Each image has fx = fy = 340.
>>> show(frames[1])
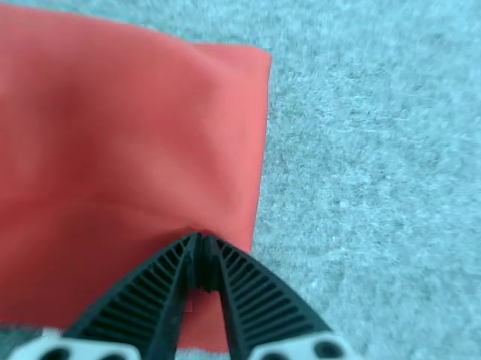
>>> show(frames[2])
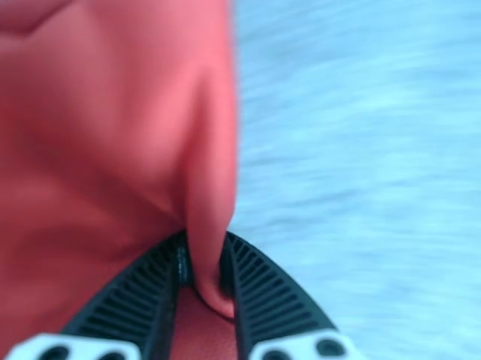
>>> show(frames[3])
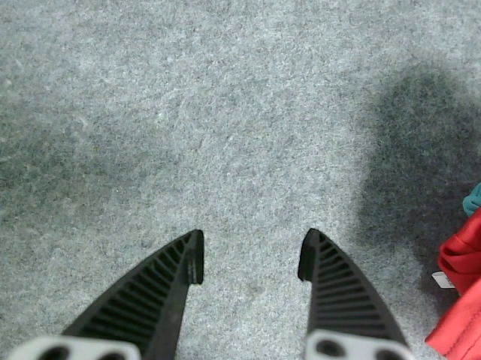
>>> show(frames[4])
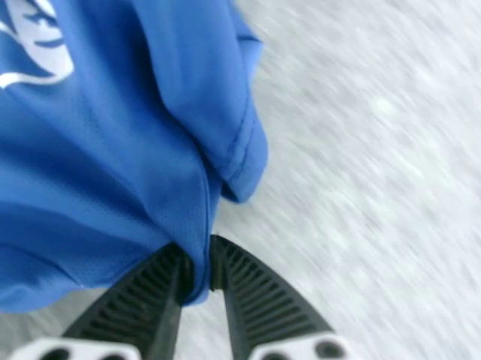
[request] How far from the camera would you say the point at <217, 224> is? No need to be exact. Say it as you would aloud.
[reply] Fifteen centimetres.
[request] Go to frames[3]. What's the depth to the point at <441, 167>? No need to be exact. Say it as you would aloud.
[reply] Twenty-four centimetres.
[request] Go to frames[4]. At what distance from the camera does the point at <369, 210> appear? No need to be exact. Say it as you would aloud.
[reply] Eighteen centimetres.
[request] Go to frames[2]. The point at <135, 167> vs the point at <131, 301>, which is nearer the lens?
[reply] The point at <131, 301>.
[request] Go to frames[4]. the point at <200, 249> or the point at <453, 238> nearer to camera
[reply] The point at <200, 249>.
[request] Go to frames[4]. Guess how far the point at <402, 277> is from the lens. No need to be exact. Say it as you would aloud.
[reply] Seventeen centimetres.
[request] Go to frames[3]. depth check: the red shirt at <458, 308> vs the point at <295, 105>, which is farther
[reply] The point at <295, 105>.
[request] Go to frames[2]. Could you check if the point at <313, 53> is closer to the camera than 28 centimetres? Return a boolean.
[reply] True
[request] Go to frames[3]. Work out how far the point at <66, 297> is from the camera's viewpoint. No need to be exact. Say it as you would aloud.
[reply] Twenty-three centimetres.
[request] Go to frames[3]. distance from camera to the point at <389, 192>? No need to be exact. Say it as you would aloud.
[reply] Twenty-four centimetres.
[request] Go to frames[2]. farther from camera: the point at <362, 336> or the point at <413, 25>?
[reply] The point at <362, 336>.
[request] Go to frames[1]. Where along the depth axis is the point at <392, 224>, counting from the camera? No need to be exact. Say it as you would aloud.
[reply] Seventeen centimetres.
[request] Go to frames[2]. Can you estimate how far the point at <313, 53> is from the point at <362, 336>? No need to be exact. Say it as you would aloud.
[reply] Twelve centimetres.
